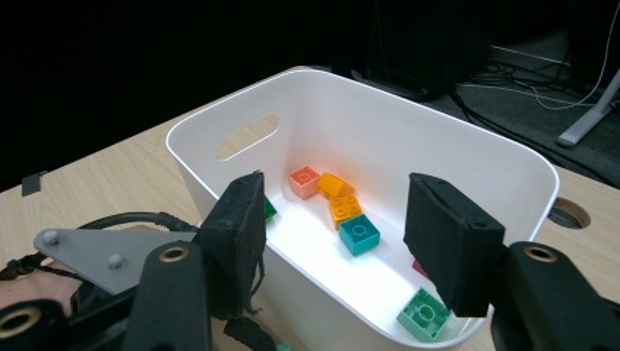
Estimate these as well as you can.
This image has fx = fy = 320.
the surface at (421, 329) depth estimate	25.4 centimeters
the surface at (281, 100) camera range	34.2 centimeters
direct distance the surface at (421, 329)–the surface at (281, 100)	25.3 centimeters
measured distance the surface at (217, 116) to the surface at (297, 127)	10.6 centimeters
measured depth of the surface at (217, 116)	29.6 centimeters
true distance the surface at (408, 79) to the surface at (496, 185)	167.0 centimeters
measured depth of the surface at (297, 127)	37.4 centimeters
